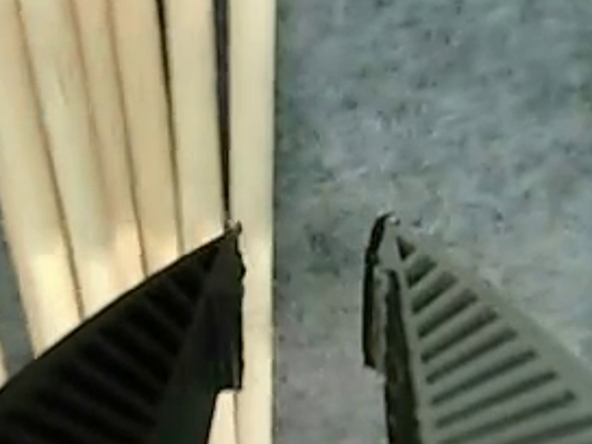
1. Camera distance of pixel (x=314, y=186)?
about 5.2 inches
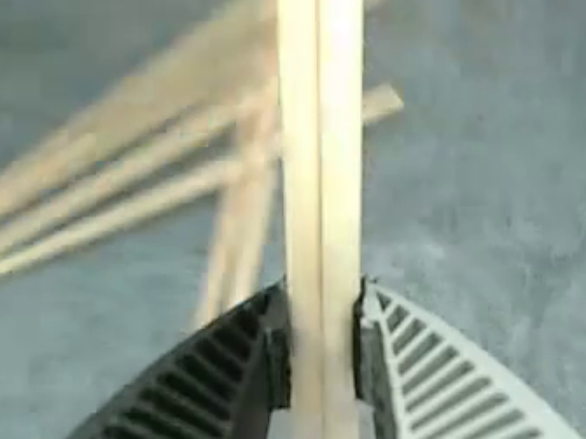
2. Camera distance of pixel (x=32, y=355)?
about 12.5 inches
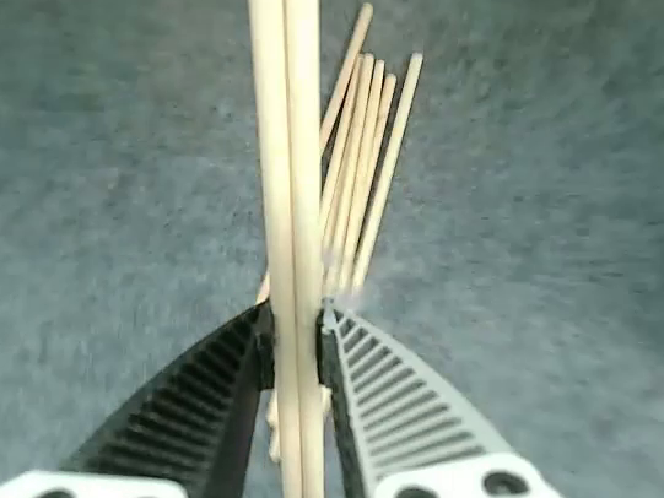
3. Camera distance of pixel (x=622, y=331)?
about 10.3 inches
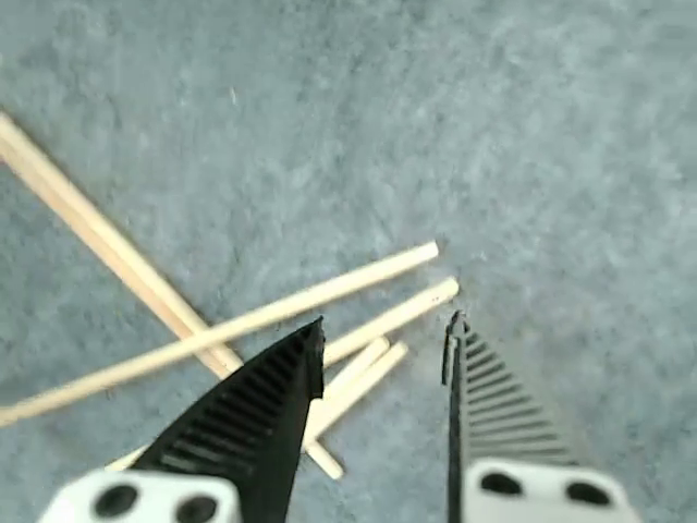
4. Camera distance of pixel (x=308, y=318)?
about 6.8 inches
